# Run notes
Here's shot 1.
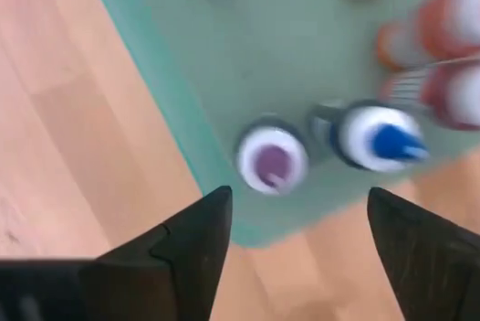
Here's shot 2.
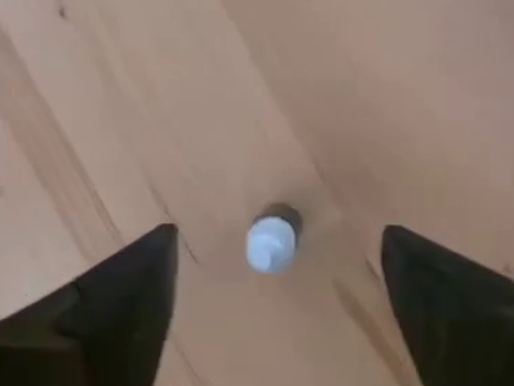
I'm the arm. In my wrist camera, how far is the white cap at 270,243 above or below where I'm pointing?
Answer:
0.024 m down.
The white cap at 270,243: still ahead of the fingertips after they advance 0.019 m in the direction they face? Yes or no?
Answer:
Yes.
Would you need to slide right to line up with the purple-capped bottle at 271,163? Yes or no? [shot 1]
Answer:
No.
